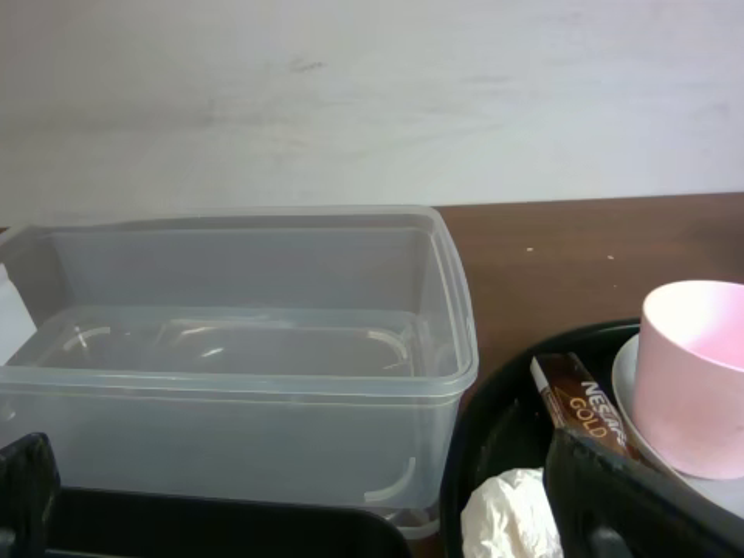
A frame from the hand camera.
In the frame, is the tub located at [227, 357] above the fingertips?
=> yes
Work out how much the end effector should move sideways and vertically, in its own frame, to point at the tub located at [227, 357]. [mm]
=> left by 59 millimetres, down by 149 millimetres
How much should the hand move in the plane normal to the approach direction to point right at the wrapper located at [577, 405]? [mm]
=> right by 161 millimetres, down by 123 millimetres
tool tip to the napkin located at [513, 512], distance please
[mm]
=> 157 millimetres
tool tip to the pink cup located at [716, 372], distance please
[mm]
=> 222 millimetres
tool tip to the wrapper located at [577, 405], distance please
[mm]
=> 259 millimetres
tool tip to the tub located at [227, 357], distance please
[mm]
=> 296 millimetres
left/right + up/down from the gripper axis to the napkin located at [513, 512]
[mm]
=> right by 88 millimetres, down by 106 millimetres
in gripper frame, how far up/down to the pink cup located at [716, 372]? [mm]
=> down by 62 millimetres
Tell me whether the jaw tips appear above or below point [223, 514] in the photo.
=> above
